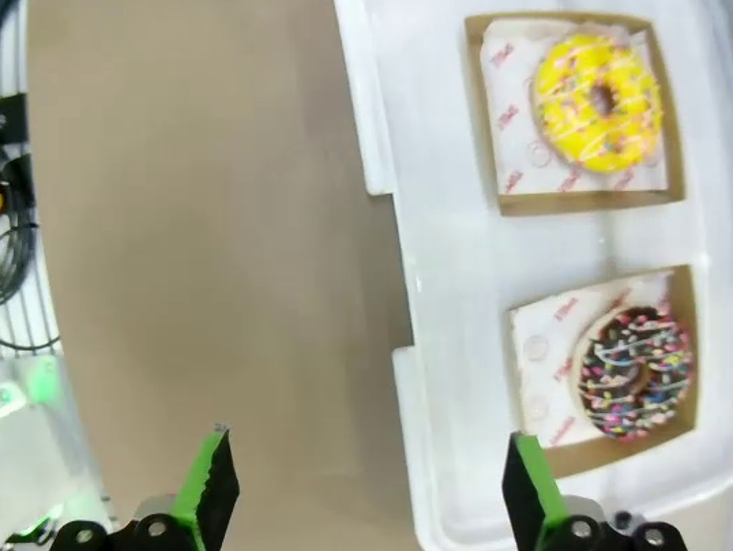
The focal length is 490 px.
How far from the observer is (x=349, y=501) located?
13.64 inches

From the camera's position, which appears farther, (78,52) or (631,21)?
(78,52)

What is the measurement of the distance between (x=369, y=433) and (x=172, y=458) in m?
0.16

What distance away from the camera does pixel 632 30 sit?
0.28m

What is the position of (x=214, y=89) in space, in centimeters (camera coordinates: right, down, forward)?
(-10.3, -13.0, 31.4)

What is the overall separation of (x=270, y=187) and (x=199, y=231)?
58mm

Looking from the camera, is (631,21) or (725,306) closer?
(631,21)

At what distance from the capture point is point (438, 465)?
329mm

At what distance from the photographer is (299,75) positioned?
313mm

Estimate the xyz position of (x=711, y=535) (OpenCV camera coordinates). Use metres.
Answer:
(0.349, 0.249, 0.354)

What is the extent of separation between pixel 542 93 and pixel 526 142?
37 millimetres

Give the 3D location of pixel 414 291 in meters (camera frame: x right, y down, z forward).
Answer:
(0.031, 0.010, 0.316)

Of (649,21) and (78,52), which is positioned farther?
(78,52)

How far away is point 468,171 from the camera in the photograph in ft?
1.03

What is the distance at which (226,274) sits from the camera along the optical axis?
328 mm

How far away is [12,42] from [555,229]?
24.54 inches

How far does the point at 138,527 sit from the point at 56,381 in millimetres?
499

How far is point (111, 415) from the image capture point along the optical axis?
34.0 cm

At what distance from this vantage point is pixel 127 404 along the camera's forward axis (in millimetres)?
338

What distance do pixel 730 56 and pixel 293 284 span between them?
399mm

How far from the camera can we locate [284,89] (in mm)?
314
